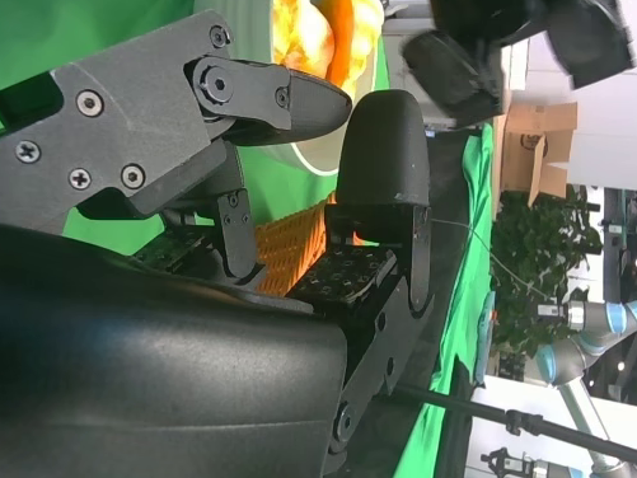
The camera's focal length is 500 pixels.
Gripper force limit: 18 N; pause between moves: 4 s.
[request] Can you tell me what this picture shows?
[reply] A dark robot gripper is held over a green-covered surface with a pale container of orange and yellow items and an orange woven basket, while a cardboard box, green foliage and robot arms appear in the room behind.
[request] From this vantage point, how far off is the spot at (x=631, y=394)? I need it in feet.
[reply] Approx. 16.2ft.
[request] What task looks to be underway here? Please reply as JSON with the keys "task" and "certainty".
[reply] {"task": "a robot gripper seems to be working around containers on a table, perhaps to pick up or move items", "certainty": "low"}
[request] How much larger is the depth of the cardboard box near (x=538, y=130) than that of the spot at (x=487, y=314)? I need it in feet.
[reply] Approx. 1.8ft.
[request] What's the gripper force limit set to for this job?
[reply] 18 N
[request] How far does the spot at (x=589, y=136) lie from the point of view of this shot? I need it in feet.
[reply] Approx. 8.2ft.
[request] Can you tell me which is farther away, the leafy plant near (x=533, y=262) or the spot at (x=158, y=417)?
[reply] The leafy plant near (x=533, y=262).
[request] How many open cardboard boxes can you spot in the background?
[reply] Just one.
